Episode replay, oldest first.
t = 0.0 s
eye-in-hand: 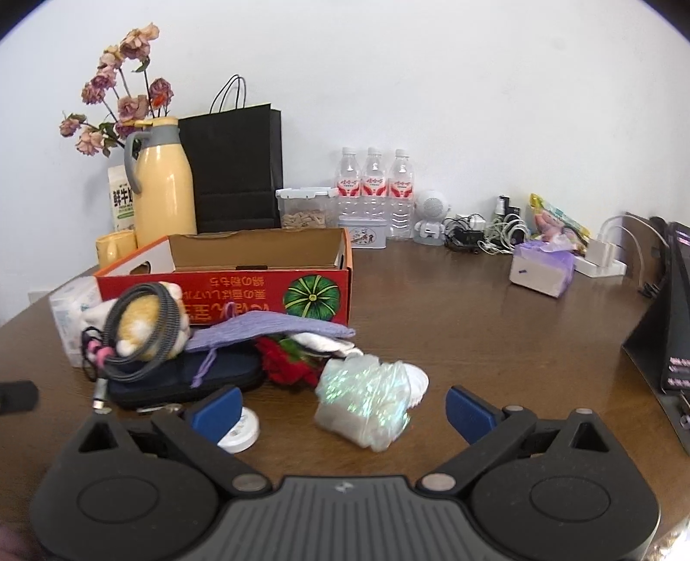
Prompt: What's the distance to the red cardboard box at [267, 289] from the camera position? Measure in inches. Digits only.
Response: 12.9

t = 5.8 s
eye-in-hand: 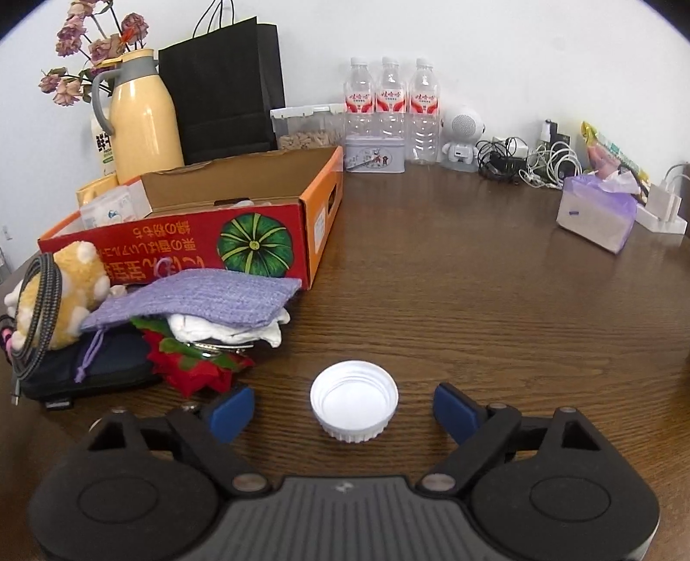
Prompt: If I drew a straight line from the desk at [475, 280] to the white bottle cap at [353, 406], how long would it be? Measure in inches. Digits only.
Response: 6.4

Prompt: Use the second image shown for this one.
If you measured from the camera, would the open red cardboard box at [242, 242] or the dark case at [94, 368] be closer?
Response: dark case

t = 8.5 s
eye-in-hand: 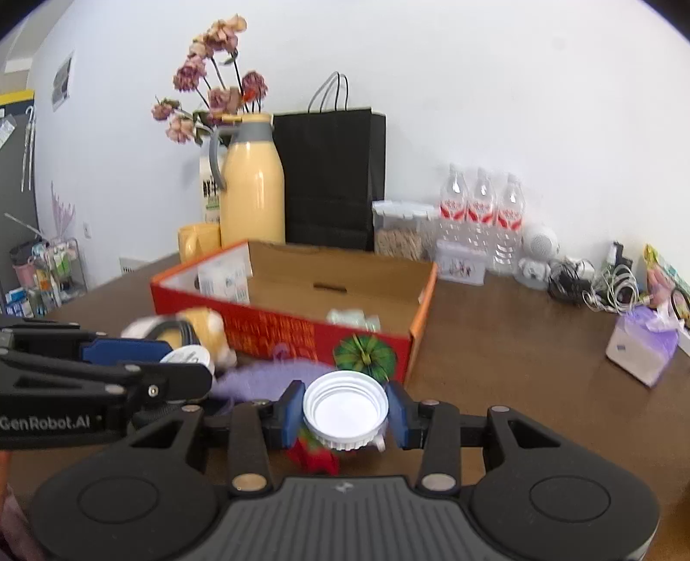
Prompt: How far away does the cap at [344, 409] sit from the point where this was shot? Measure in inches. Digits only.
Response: 4.9

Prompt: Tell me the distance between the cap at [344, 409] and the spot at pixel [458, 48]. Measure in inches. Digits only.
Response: 30.6

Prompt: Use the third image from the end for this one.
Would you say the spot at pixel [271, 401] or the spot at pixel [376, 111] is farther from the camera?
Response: spot at pixel [376, 111]

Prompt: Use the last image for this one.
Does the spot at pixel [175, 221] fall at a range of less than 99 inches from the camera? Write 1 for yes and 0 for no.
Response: 1

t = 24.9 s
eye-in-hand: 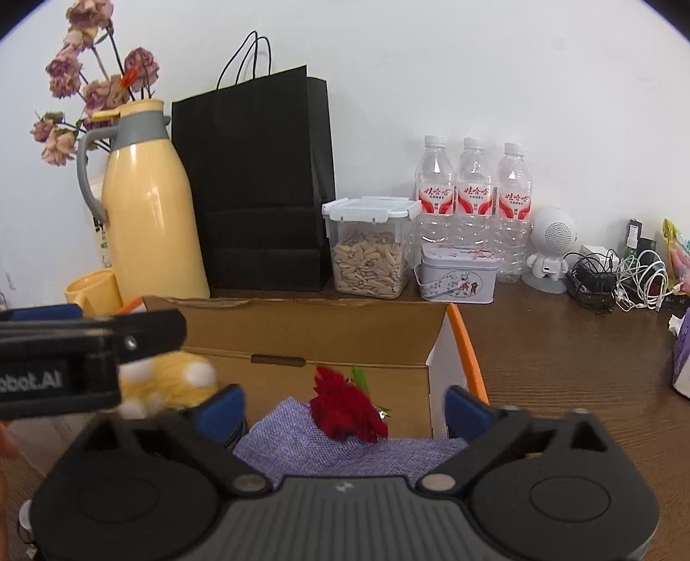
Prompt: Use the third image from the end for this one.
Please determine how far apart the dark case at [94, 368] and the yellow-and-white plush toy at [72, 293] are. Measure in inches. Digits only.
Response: 2.2

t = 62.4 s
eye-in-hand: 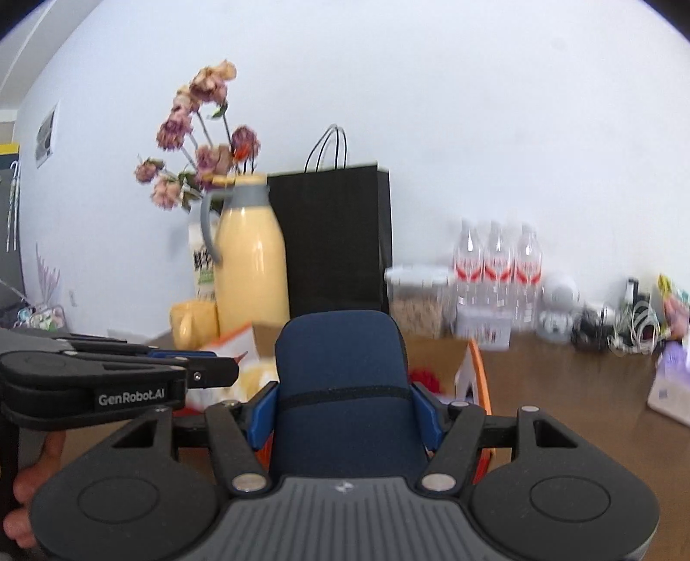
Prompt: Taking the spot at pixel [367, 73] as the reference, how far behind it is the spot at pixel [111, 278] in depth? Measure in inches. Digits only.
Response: 17.2

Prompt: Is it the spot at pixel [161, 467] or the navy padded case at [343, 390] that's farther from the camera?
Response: navy padded case at [343, 390]

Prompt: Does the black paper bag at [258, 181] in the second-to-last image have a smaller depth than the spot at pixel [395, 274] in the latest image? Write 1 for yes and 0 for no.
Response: 1

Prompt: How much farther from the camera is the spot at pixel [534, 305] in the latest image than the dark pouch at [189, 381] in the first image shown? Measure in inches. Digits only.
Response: 13.9

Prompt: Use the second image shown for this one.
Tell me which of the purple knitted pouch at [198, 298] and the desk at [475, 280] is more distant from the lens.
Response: desk

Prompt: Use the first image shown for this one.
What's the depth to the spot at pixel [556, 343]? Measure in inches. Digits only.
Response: 12.7

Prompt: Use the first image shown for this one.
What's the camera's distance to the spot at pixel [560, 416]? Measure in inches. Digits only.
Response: 8.2

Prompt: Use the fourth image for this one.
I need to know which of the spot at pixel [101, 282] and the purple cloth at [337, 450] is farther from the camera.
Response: spot at pixel [101, 282]

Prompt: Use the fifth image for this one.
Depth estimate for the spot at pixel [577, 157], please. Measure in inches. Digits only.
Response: 20.7

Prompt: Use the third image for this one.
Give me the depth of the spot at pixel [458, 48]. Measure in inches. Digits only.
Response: 22.1

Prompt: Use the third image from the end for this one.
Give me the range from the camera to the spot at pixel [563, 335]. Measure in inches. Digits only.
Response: 16.3

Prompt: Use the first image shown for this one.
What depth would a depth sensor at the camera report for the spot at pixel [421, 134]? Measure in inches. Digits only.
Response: 29.2

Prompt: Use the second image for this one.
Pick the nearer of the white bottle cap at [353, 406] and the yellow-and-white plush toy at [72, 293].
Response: white bottle cap

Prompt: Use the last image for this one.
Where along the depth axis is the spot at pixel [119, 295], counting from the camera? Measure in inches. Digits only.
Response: 42.3

